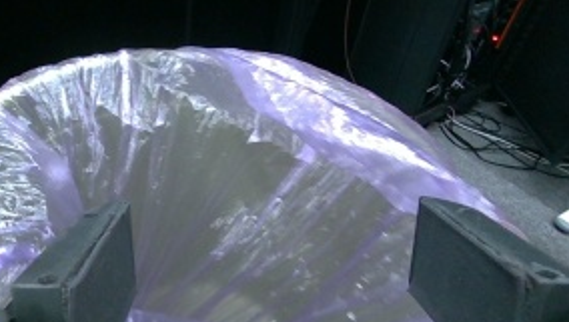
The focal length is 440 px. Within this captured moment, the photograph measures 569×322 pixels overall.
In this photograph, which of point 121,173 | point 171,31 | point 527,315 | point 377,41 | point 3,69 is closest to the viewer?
point 527,315

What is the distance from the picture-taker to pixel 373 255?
0.653 ft

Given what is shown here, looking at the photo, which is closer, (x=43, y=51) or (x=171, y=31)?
(x=43, y=51)

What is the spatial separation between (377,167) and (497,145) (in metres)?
1.827

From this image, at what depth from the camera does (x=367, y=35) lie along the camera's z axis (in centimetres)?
165.5

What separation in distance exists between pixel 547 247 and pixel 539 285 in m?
1.612

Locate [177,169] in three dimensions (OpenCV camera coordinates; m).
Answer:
(-0.055, 0.004, 0.220)

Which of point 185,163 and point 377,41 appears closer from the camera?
point 185,163

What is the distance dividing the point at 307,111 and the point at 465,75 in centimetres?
180.8

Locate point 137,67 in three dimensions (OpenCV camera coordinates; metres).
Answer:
(-0.077, -0.049, 0.224)

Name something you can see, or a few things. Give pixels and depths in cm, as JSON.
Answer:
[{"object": "bin", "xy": [213, 183], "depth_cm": 22.3}]

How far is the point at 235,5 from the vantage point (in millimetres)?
1453

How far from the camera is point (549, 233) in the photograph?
1.505 metres

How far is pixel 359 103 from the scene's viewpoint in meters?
0.226

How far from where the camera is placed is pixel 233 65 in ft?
0.778

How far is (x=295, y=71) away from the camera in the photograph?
24.0 centimetres

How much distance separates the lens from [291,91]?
232 millimetres

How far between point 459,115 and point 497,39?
0.321 metres
